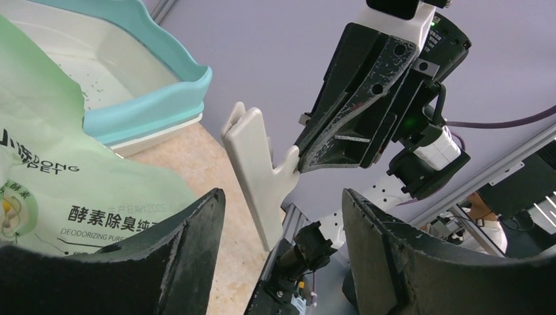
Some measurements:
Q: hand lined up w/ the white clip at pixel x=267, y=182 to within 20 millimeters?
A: Yes.
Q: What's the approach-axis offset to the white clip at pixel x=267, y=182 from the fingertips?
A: Approx. 0.5 centimeters.
